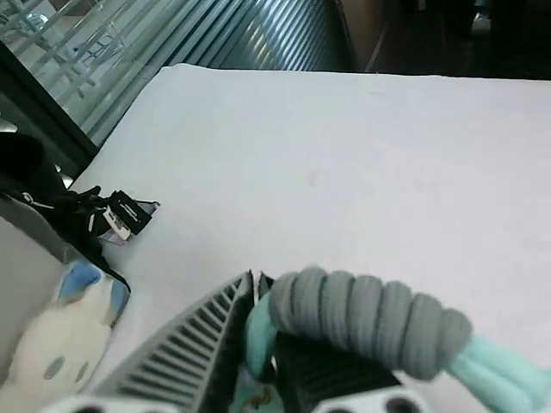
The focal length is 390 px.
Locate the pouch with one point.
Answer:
[26,268]

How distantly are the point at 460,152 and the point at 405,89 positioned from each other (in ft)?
0.334

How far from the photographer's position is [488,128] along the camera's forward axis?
1.181 feet

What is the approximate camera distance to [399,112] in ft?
1.304

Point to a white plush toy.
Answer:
(60, 336)

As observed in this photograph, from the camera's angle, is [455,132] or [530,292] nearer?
[530,292]

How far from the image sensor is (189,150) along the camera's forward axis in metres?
0.441

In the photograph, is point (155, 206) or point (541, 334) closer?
point (541, 334)

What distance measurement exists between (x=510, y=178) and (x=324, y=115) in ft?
0.619

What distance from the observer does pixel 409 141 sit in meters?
0.374

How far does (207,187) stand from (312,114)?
0.461ft

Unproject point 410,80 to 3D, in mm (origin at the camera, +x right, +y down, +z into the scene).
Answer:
(144, -137, 419)

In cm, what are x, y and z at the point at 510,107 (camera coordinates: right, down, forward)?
(22.0, -9.4, 36.7)

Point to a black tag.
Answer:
(121,216)

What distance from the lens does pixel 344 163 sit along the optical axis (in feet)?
1.240

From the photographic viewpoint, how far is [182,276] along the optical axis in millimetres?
350

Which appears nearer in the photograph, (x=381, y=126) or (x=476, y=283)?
(x=476, y=283)

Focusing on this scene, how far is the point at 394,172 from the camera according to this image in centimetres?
35.8

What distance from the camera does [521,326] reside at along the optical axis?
0.867 feet

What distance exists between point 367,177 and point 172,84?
0.307m
